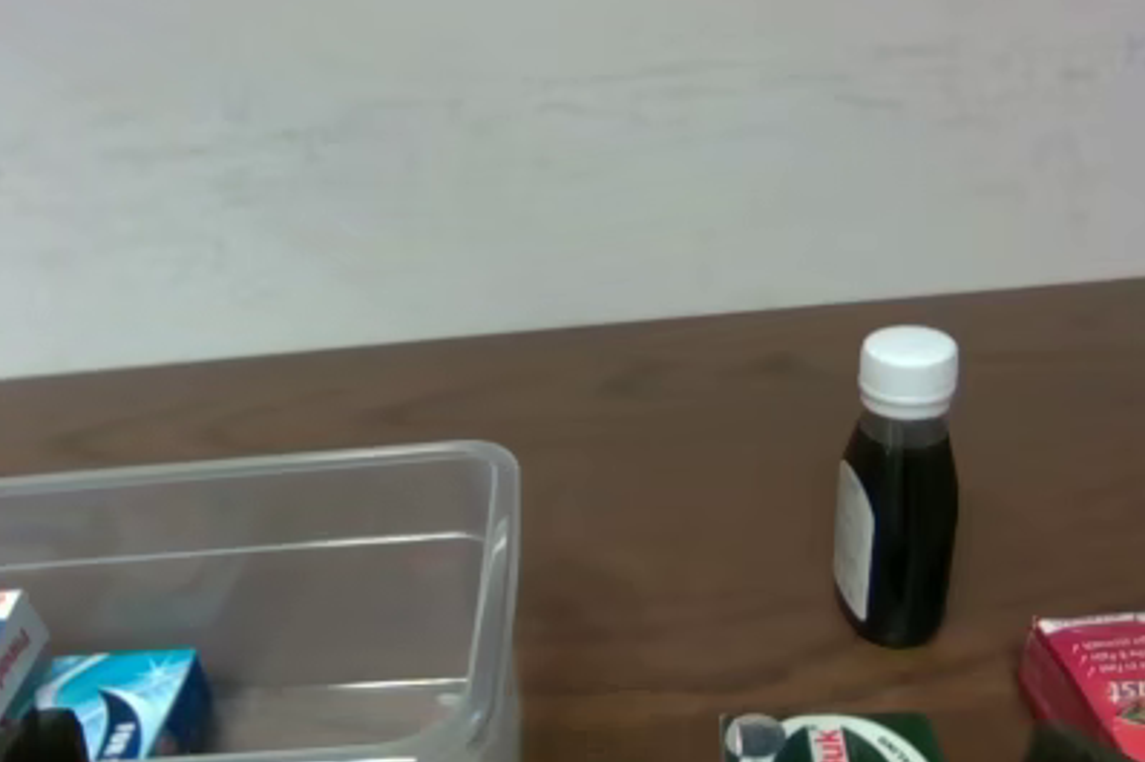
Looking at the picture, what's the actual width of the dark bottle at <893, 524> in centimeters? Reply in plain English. From the image, the width of the dark bottle at <893, 524> is estimated at 3.7 cm.
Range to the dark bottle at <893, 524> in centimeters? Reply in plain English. The dark bottle at <893, 524> has a depth from the camera of 31.2 cm.
